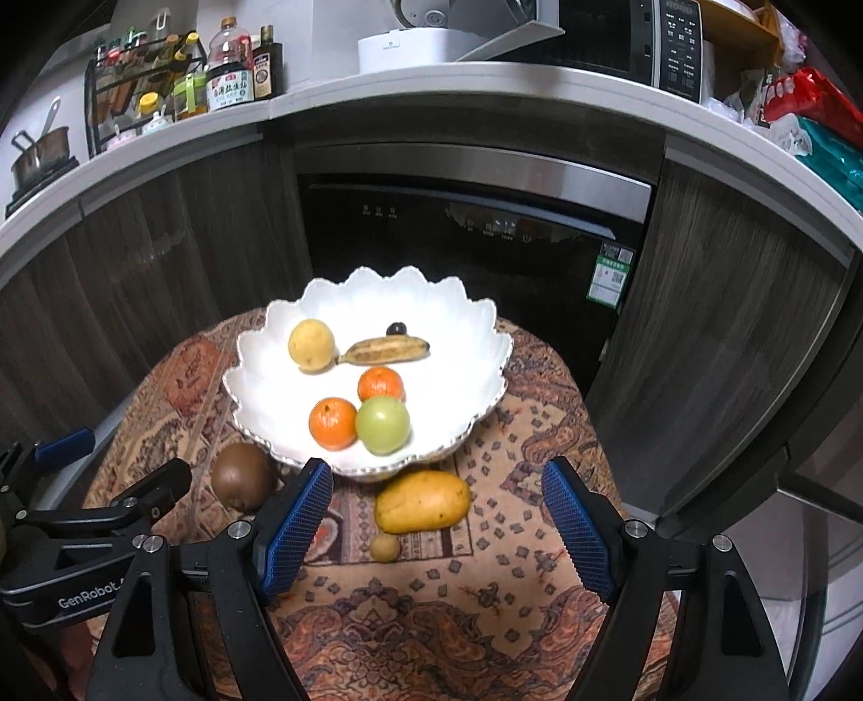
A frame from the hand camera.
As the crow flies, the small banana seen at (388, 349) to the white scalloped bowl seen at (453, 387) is 84 mm.
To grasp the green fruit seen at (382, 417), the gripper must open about 47 mm.
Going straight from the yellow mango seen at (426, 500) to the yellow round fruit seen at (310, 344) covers 206 mm.
